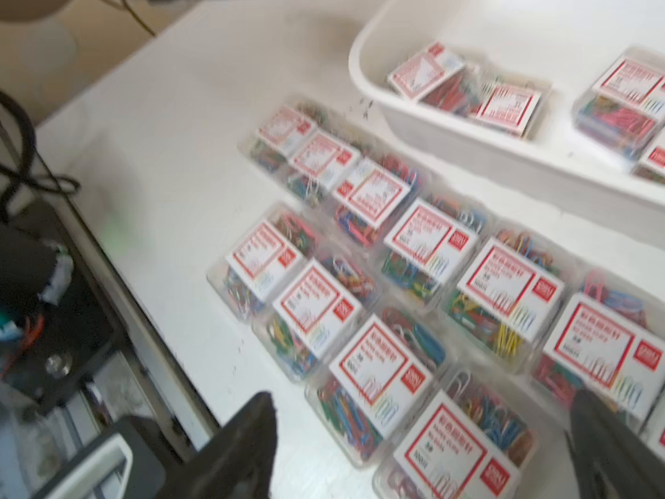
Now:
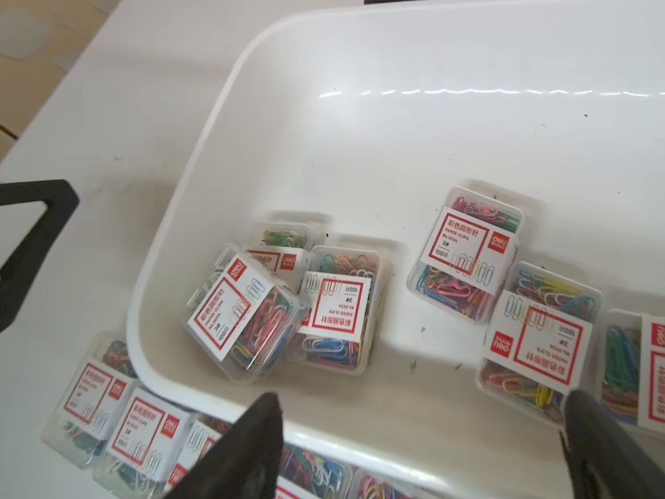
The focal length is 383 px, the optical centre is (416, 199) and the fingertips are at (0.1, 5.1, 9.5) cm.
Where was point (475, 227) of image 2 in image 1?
[651, 72]
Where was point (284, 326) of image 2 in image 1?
[460, 103]
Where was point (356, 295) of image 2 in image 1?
[526, 101]
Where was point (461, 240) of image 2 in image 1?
[636, 78]
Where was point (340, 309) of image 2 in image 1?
[509, 107]
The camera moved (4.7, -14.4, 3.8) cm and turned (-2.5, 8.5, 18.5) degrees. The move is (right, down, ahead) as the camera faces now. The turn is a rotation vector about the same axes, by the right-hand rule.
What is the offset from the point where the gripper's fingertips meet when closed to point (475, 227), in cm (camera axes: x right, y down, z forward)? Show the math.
Match in image 1: (651, 72)
Lens distortion: small
Without the rotation = (651, 72) rotated by (2.5, -8.5, -18.5) degrees = (532, 6)
Disparity in y = 6 - 227 = -221 px
Pixels from centre = 6 - 199 = -193 px
Depth = (focal length * move down - pixels from centre * move ahead) / disparity = (383 * (-14.4) - (-193) * 3.8) / (-221) = (-5515.2 - (-733.4)) / (-221) = -4781.8 / (-221) = 21.6 cm
Right of the camera = (x - centre x) * depth / focal length = (475 - 416) * 21.6 / 383 = 3.3 cm
Down from the camera = (y - centre y) * depth / focal length = (227 - 199) * 21.6 / 383 = 1.6 cm
Offset = (right, down, depth) - fingertips = (3.3, 1.6, 21.6) - (0.1, 5.1, 9.5) = (3.2, -3.5, 12.1) cm
If I closed now, would that point be between the fingertips? no
